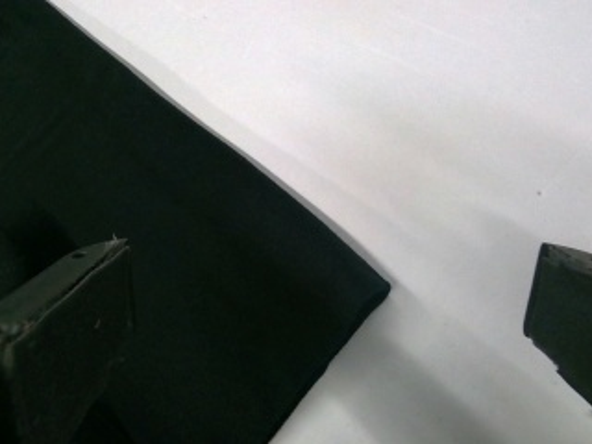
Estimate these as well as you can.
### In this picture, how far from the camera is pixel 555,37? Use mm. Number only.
162

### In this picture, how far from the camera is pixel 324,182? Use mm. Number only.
161

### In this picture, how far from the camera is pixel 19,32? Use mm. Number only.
257

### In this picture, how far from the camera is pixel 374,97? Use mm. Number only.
172

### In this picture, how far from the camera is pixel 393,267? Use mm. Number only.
141

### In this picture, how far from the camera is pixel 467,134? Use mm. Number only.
154

